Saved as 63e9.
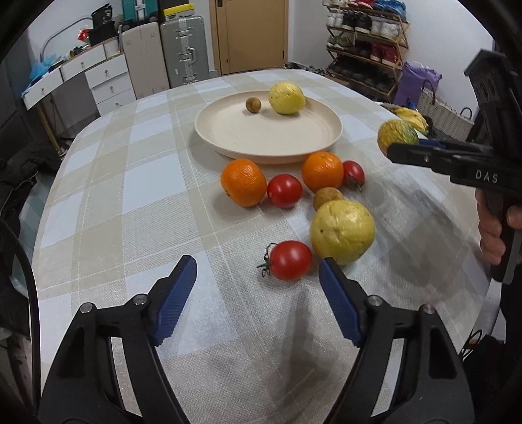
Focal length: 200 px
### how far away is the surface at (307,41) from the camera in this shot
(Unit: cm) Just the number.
211.6

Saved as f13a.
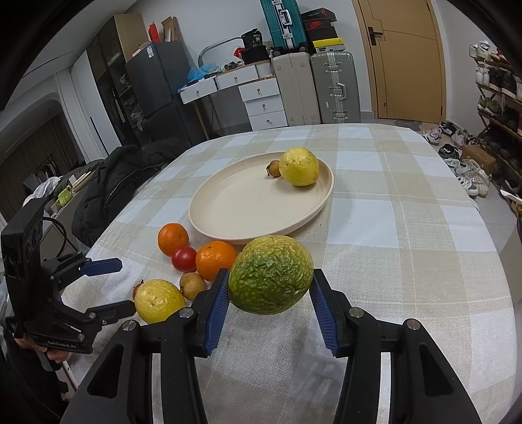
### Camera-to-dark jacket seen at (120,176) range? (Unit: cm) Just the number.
69.0

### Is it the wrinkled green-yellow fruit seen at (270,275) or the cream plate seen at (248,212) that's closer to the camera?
wrinkled green-yellow fruit

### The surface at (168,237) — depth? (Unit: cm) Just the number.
22.1

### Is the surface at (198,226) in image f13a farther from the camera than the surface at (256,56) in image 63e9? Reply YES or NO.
NO

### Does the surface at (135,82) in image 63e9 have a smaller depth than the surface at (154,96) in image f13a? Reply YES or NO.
YES

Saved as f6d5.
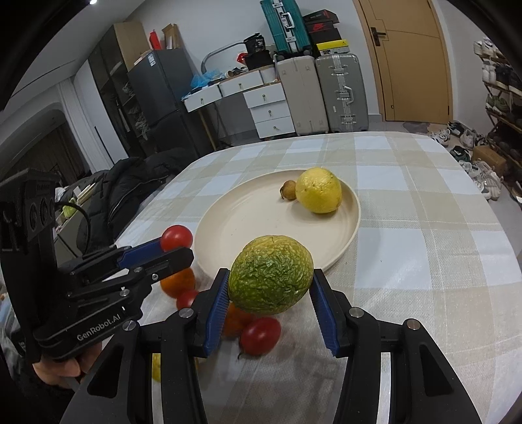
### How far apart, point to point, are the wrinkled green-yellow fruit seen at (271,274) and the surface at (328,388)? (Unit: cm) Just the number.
10.6

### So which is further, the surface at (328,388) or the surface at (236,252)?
surface at (236,252)

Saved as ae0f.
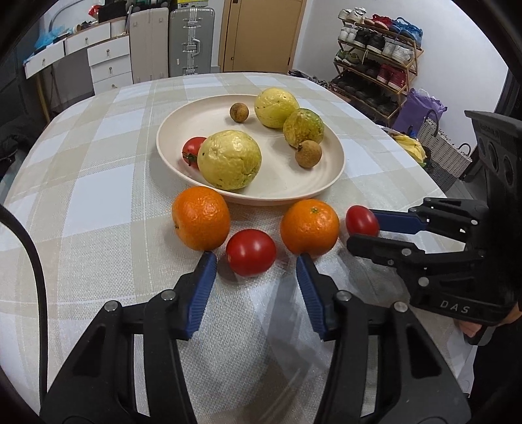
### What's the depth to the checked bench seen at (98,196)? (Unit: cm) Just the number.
17.6

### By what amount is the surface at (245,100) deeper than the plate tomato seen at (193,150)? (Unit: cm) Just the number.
11.7

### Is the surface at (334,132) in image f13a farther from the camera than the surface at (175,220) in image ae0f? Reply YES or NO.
YES

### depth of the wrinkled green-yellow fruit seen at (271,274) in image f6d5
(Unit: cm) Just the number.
10.0

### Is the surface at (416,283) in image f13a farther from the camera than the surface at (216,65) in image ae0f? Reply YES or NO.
NO

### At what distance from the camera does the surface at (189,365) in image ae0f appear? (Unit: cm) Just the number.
10.0

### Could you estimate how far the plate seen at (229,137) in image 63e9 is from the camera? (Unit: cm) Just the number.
30.1

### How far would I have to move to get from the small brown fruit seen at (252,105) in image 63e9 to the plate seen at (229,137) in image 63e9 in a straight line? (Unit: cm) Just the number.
9.2

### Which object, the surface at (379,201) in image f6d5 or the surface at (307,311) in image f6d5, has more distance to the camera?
surface at (379,201) in image f6d5

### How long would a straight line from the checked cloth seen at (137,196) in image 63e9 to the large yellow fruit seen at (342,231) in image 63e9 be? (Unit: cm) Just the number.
24.6

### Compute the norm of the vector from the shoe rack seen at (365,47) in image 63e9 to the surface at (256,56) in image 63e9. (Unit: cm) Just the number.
172.1

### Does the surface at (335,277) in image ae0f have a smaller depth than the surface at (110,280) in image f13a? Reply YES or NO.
YES

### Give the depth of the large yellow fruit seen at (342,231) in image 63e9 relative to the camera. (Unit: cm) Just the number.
14.2

